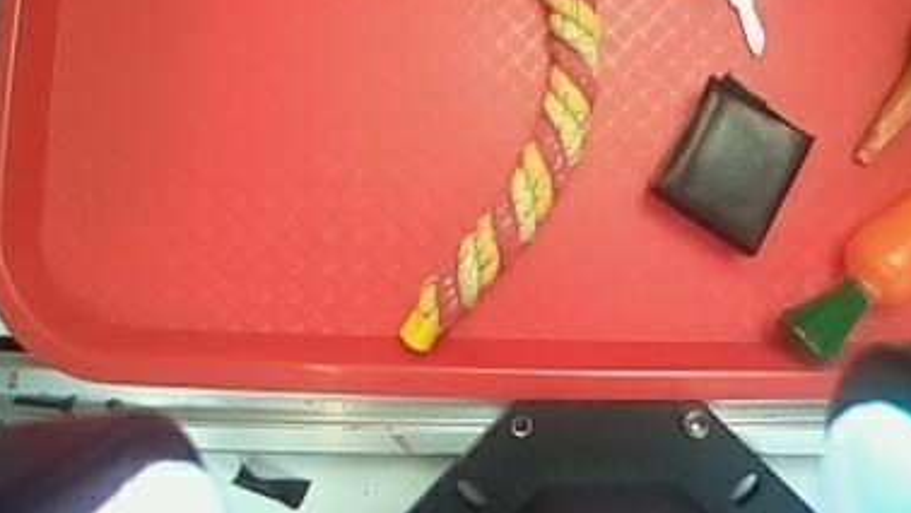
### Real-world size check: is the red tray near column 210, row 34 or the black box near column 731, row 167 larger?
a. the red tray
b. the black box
a

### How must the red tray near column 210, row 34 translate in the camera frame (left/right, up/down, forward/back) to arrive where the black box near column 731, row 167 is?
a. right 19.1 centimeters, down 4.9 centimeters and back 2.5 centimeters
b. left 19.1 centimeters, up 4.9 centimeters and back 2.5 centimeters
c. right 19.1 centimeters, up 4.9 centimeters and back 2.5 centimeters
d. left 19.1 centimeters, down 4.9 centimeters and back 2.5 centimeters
a

